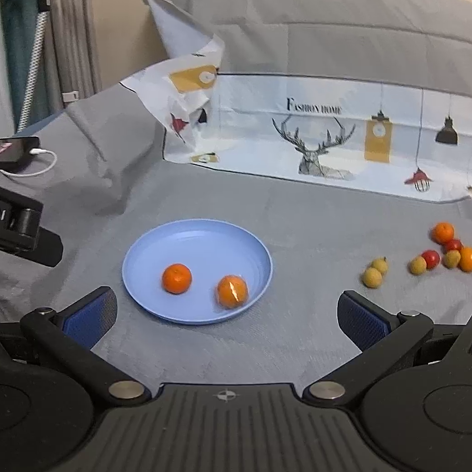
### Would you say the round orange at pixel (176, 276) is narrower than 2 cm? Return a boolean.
False

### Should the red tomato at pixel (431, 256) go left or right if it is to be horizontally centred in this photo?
left

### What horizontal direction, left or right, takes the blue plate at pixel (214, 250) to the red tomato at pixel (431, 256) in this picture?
right

